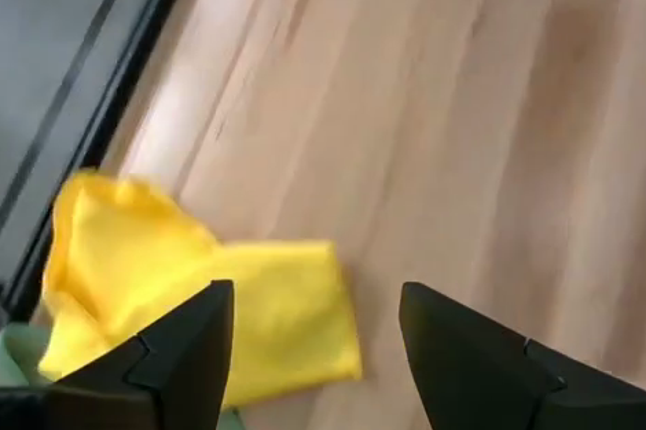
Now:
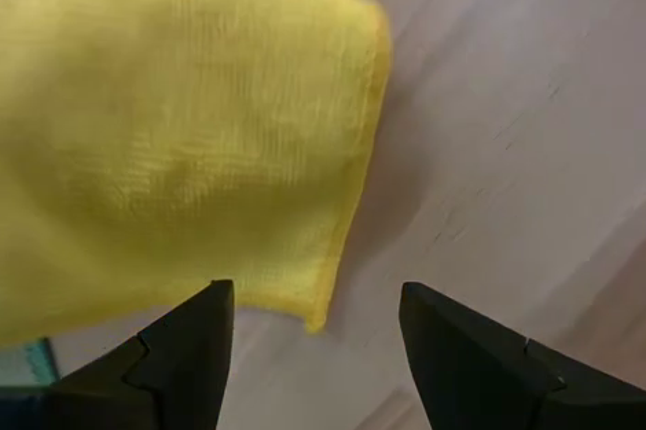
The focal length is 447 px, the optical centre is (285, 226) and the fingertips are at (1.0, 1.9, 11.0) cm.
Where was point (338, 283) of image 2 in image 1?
[362, 351]
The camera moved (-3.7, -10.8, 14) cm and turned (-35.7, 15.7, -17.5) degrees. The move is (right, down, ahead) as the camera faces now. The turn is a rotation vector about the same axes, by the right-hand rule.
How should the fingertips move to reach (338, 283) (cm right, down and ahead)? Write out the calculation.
Same point in image 1: (362, 351)
Lens distortion: small
With the camera's turn undone = (362, 351) rotated by (35.7, -15.7, 17.5) degrees = (239, 64)
Parallax in y = 64 − 283 = -219 px
Pixels from centre = 64 − 226 = -162 px
Depth = (focal length × move down − pixels from centre × move ahead) / parallax = (447 × (-10.8) − (-162) × 14) / (-219) = (-4827.6 − (-2268)) / (-219) = -2559.6 / (-219) = 11.7 cm
Right of the camera = (x − centre x) × depth / focal length = (338 − 285) × 11.7 / 447 = 1.4 cm
Down from the camera = (y − centre y) × depth / focal length = (283 − 226) × 11.7 / 447 = 1.5 cm
Offset = (right, down, depth) − fingertips = (1.4, 1.5, 11.7) − (1.0, 1.9, 11.0) = (0.4, -0.4, 0.7) cm
Between the fingers? maybe
